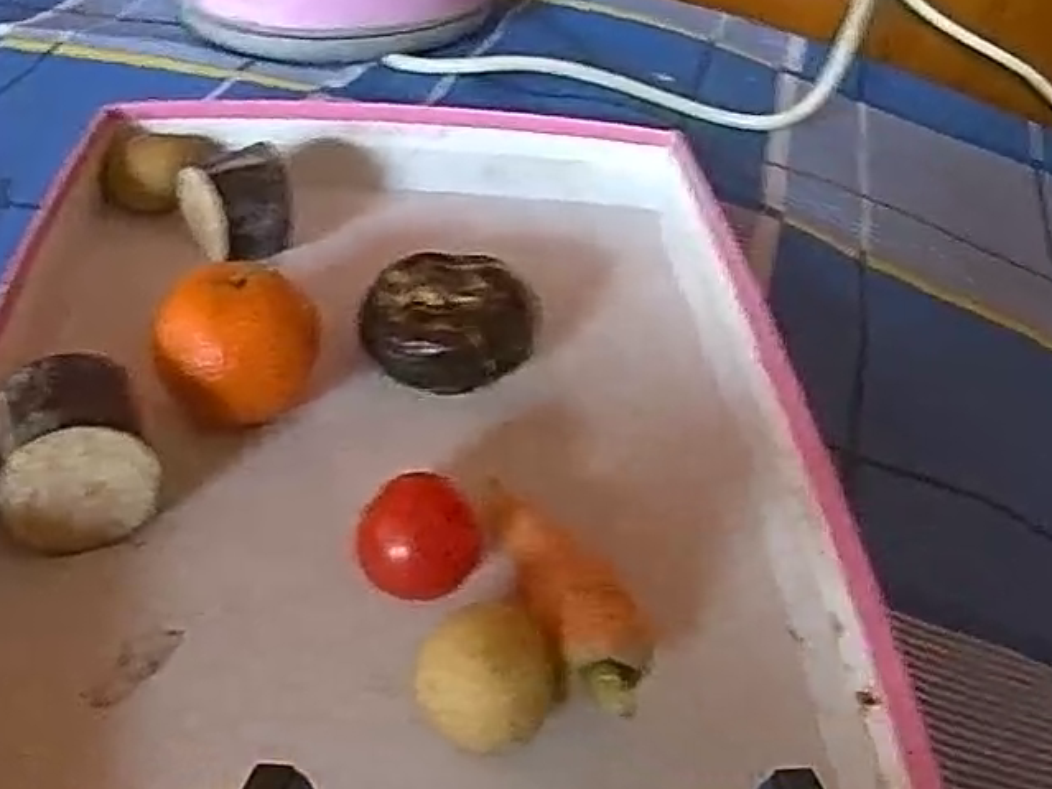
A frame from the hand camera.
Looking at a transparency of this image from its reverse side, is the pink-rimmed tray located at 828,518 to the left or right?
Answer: left
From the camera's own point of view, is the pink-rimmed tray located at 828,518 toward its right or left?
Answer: right
